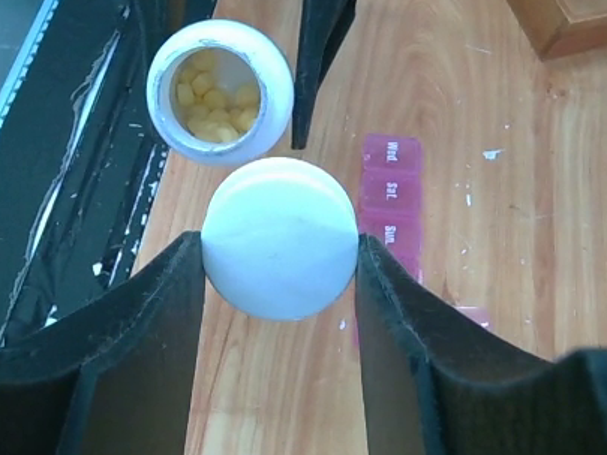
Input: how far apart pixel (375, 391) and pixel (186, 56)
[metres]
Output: 0.121 m
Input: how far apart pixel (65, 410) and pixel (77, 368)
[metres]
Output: 0.006 m
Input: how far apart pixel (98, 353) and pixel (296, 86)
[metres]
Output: 0.158 m
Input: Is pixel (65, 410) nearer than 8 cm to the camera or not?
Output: Yes
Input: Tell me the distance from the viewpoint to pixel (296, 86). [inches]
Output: 8.6 in
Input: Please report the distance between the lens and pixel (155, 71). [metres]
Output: 0.182 m
